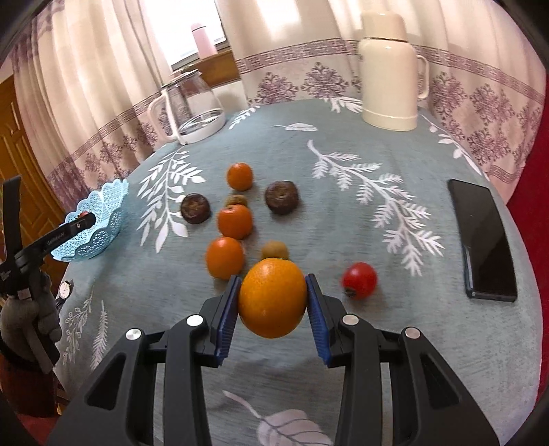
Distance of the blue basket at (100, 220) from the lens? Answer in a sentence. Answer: The blue basket at (100, 220) lies at roughly 34.7 cm from the camera.
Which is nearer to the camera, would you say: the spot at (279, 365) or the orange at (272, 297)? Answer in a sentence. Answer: In the depth comparison of the spot at (279, 365) and the orange at (272, 297), the closer one is the orange at (272, 297).
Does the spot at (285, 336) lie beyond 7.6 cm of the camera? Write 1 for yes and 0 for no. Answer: 1
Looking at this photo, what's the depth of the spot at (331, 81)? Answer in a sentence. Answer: From where the picture was taken, the spot at (331, 81) is about 49.2 cm away.
